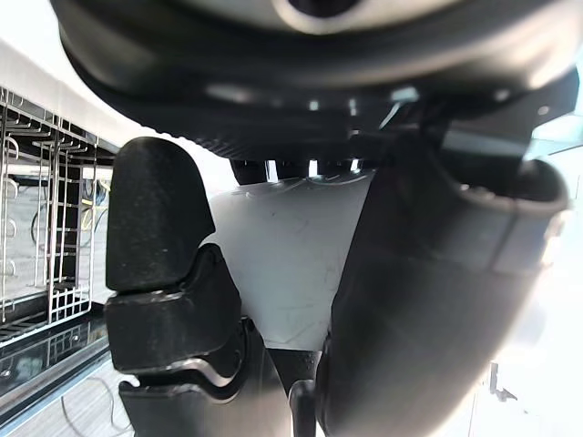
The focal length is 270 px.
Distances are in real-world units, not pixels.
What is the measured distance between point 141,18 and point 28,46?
0.17 meters

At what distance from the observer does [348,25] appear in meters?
0.04

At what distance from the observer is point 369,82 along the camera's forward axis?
44 millimetres

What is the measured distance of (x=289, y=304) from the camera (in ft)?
0.27

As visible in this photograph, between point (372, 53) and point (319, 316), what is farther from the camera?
point (319, 316)

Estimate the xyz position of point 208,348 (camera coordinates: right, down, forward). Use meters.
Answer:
(-0.022, 0.026, 0.062)

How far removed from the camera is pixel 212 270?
0.07 m

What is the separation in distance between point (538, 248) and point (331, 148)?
4.5 cm

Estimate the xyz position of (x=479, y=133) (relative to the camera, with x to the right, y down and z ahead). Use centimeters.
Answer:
(2.7, -1.6, 4.3)

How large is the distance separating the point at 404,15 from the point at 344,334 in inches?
2.44

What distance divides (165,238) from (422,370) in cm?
6.0

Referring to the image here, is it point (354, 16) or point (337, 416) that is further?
point (337, 416)

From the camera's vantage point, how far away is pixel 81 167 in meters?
0.56

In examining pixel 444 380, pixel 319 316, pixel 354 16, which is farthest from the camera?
pixel 319 316

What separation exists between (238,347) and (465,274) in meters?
0.06

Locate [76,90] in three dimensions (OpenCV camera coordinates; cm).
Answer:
(-15.1, -9.4, 17.5)

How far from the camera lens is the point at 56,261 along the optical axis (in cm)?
52.3

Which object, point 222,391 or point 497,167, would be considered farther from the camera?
point 222,391

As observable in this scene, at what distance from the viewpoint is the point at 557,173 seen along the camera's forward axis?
0.147 ft

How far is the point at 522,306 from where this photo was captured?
0.162ft

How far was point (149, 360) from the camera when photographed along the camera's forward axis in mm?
57

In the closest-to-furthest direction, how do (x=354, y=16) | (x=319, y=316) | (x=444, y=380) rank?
(x=354, y=16)
(x=444, y=380)
(x=319, y=316)
